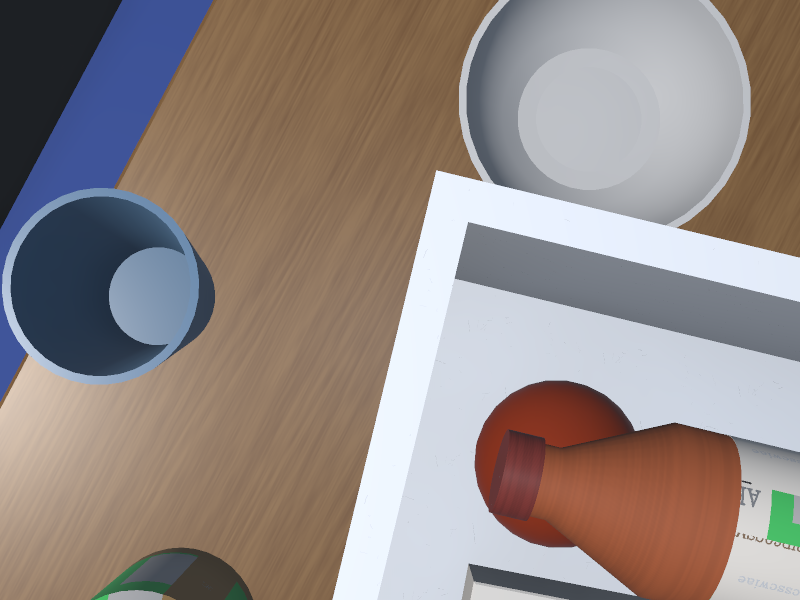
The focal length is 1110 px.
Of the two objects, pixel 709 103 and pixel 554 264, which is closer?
pixel 554 264

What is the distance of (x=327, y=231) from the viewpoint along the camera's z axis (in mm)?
486

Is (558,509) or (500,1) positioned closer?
(558,509)

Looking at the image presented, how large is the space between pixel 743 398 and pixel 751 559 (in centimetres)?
13.1

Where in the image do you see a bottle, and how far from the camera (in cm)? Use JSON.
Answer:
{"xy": [665, 508], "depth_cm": 36.4}

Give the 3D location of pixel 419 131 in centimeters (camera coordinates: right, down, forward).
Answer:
(0.9, -7.4, 48.8)

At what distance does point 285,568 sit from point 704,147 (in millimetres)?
253

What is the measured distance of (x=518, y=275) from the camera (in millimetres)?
385

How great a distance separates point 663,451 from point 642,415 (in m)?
0.107

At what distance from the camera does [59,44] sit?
1.272 metres

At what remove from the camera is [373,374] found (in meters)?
0.484

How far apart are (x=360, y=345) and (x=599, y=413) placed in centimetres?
11.3

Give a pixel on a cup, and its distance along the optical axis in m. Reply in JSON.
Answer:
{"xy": [104, 287], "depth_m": 0.476}

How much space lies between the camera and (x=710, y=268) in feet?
0.871

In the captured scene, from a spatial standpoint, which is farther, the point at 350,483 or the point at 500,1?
the point at 350,483

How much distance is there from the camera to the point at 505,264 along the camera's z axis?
35.5cm

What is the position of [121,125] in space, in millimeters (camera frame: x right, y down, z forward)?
(-345, -216, 1378)

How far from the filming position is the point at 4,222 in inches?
54.08

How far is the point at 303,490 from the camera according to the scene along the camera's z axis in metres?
0.482
